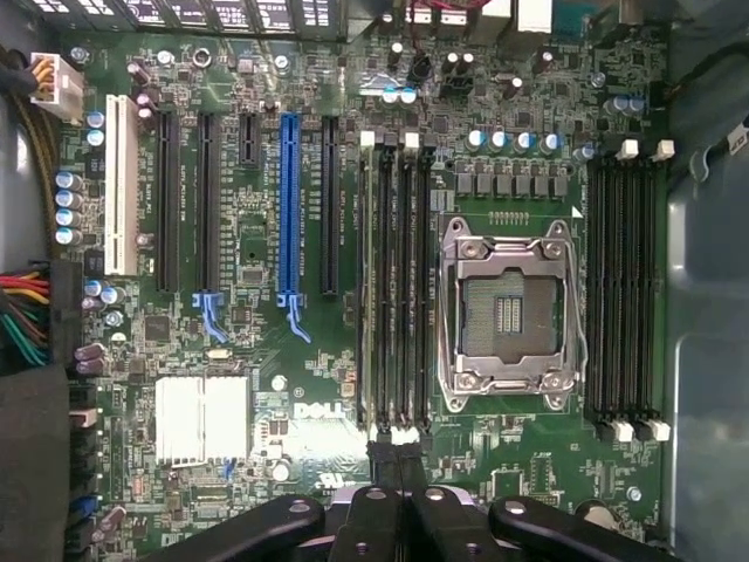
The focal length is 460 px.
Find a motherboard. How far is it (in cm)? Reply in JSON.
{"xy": [339, 245], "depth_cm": 24.2}
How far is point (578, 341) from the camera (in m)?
0.250
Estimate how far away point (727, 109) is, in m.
0.218
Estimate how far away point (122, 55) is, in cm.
23.2
